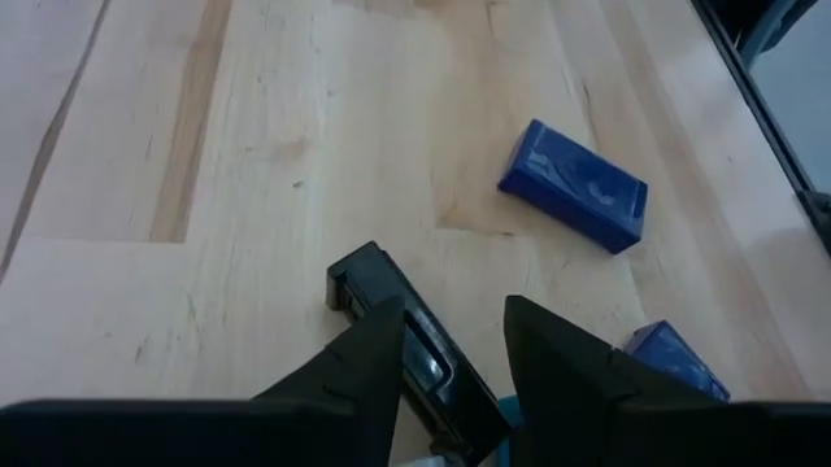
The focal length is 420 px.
Question: how should the end effector move to reach the black block seen at (414,349), relative to itself
(Unit: cm)
Answer: 1.1 cm left, 1.2 cm down, 0.0 cm back

